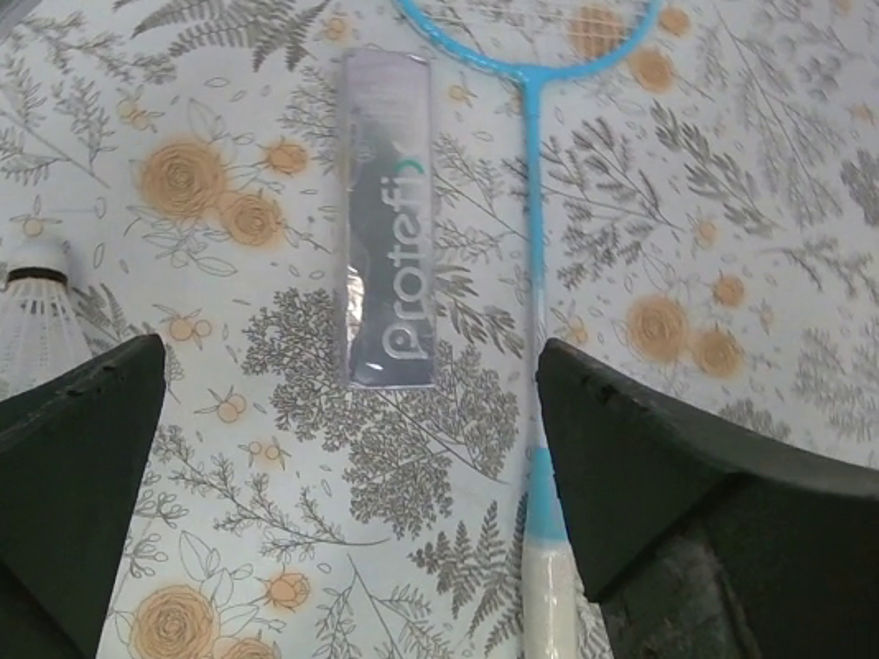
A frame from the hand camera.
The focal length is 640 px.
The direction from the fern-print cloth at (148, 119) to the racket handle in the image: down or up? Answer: Down.
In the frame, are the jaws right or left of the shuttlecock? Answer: Right.
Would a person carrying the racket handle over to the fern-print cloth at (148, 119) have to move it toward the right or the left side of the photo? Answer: Left.
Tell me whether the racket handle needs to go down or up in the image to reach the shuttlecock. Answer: Up.
